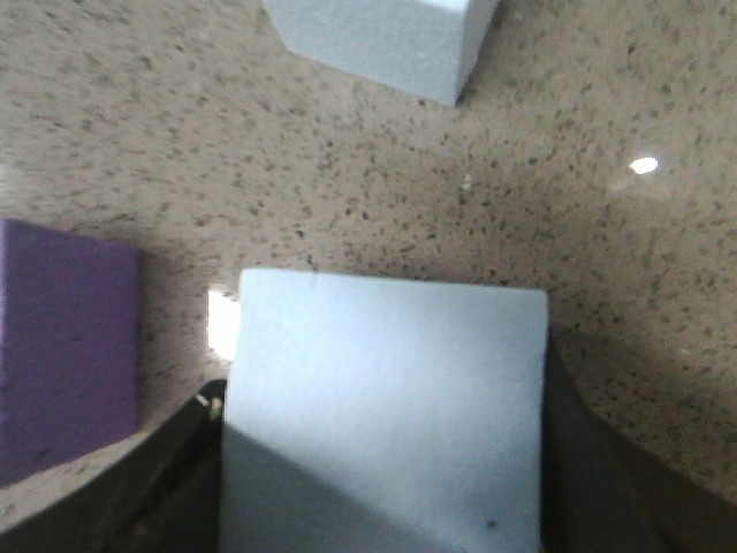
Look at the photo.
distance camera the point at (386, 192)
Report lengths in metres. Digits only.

0.180

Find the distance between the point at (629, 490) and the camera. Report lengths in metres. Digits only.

0.072

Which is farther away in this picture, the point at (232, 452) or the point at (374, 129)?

point at (374, 129)

